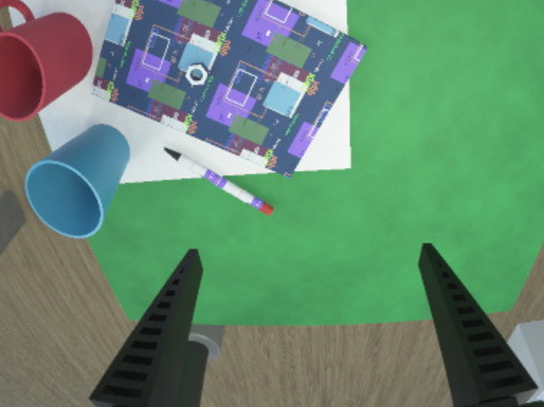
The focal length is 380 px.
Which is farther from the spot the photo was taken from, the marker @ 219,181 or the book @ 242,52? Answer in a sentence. Of the marker @ 219,181 and the book @ 242,52, the one farther from the camera is the marker.
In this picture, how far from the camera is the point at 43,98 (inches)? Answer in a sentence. The image puts the point at 43,98 at a depth of 11.4 in.
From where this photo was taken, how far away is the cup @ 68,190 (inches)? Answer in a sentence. From the viewpoint of this photo, the cup @ 68,190 is 15.4 in away.
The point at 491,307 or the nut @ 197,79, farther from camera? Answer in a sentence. Checking the point at 491,307 against the nut @ 197,79, the farther from the camera turns out to be the point at 491,307.
